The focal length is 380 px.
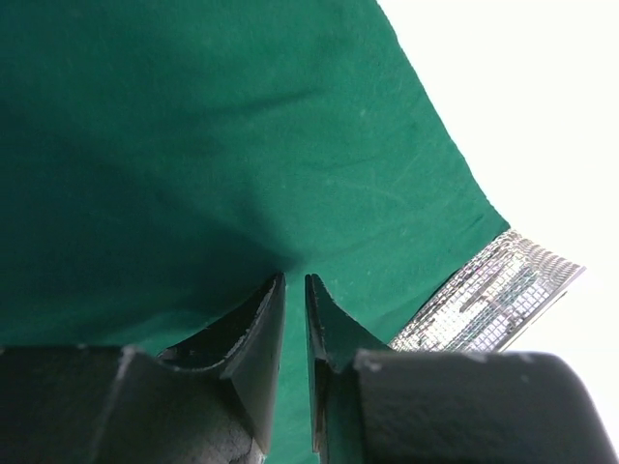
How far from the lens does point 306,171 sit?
11.4cm

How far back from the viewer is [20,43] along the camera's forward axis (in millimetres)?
56

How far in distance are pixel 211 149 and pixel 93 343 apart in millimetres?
68

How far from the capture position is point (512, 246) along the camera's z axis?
30.5 centimetres

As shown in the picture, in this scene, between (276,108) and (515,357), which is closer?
(515,357)

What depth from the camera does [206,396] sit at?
0.048 meters

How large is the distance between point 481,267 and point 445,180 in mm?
163

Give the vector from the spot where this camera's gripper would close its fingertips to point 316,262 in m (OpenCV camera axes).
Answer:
(0.009, -0.006, 0.007)

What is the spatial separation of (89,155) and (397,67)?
0.083 metres

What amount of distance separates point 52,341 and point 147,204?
0.047 m

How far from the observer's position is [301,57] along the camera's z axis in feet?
0.281

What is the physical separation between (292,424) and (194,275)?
0.903 feet

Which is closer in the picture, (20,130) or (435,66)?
(20,130)

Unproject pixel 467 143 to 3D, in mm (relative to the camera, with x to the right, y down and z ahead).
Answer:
(74, -43, 176)

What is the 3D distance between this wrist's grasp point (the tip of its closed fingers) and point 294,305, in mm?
28

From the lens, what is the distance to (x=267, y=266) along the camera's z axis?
136mm

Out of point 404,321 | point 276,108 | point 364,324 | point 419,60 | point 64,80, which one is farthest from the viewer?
point 404,321

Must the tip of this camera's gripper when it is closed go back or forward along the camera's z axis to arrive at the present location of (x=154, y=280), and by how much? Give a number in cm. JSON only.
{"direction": "back", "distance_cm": 4.4}

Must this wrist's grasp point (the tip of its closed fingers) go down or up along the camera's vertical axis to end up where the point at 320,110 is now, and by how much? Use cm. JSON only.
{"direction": "up", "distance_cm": 5.0}

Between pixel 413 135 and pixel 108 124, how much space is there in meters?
0.101

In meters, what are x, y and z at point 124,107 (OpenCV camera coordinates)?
(-0.034, -0.024, 0.070)

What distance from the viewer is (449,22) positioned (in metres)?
0.112

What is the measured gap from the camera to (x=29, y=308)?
0.285 feet

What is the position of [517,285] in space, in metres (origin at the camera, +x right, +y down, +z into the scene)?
(0.164, 0.038, 0.295)

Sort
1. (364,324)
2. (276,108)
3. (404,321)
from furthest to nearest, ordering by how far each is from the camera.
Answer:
(404,321), (364,324), (276,108)

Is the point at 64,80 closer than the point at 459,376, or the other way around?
the point at 459,376

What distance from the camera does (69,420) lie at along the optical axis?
3.0 cm
